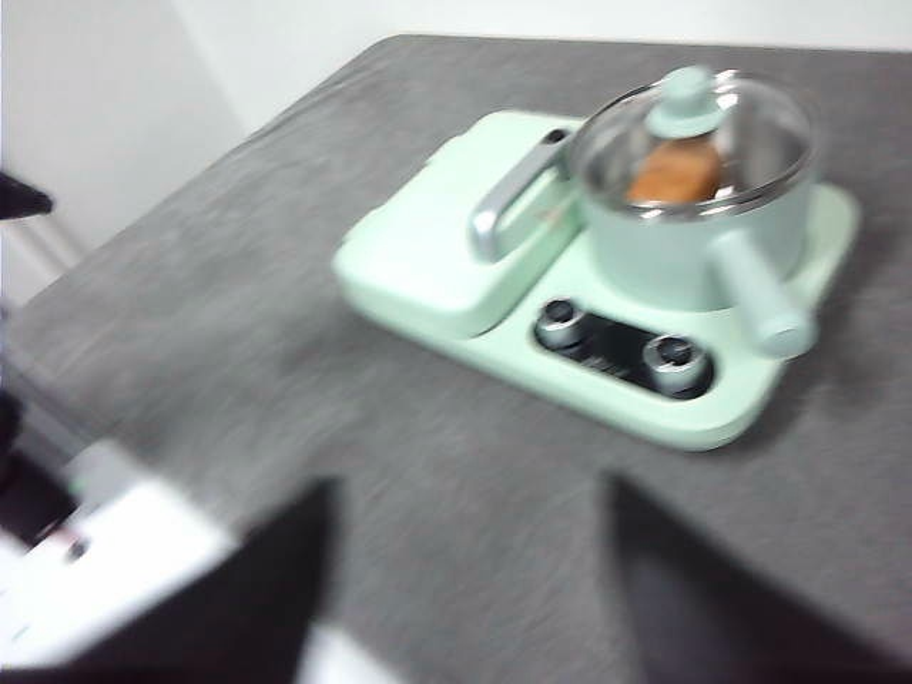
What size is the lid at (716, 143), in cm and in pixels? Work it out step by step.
Actual size ≈ 15.3 cm
Edge pixels: (573, 143), (815, 143)
Size in the image = 815 - 573 = 242 px
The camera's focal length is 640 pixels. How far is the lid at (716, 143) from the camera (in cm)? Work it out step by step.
Distance = focal length × actual size / size in the image = 640 × 15.3 / 242 = 40.5 cm
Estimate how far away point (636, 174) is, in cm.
45.1
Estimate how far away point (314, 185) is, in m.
0.82
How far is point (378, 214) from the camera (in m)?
0.57
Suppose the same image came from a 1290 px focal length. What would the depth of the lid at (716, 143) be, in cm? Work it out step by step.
Distance = focal length × actual size / size in the image = 1290 × 15.3 / 242 = 81.6 cm
